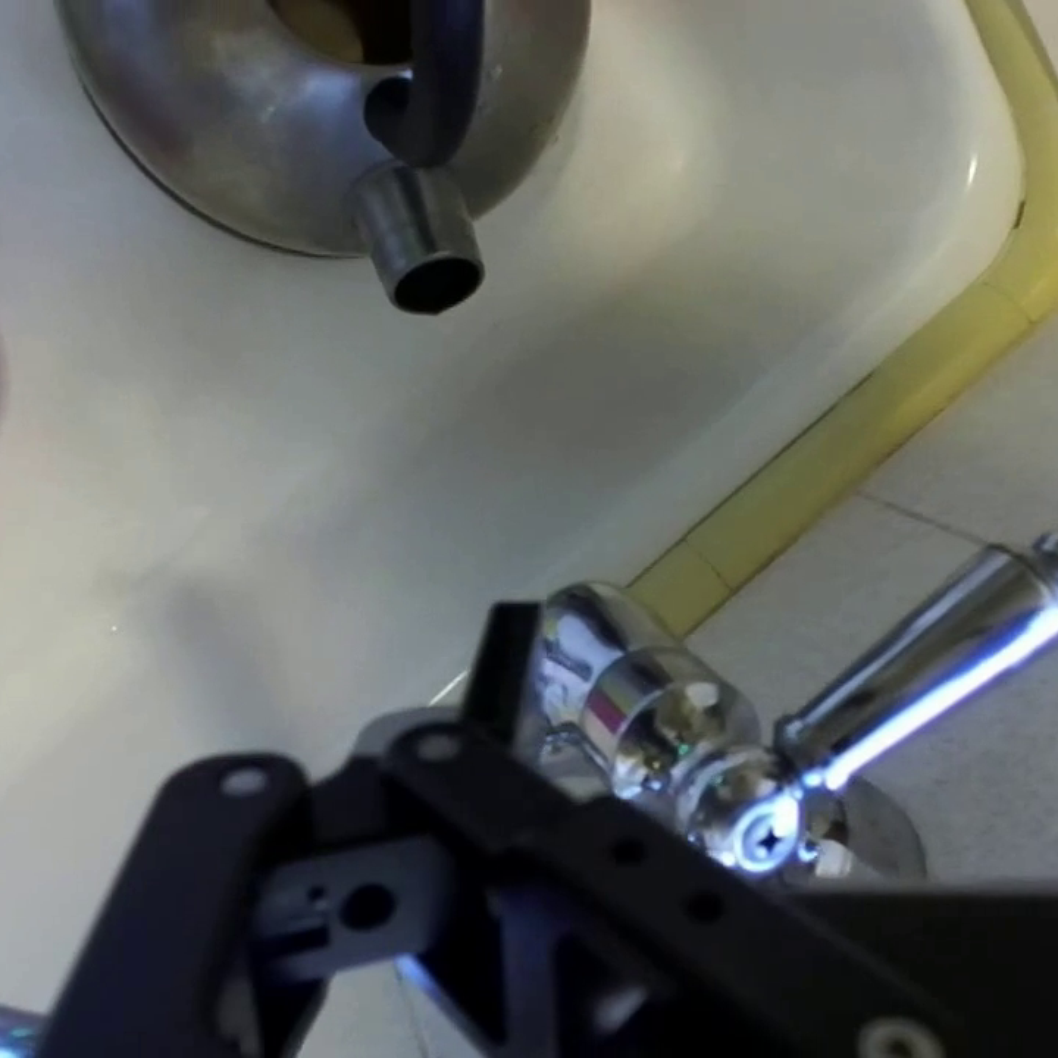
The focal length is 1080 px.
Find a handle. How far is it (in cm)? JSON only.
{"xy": [999, 612], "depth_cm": 18.1}
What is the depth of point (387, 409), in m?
0.487
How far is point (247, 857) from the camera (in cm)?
9.6
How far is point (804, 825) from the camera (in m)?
0.172
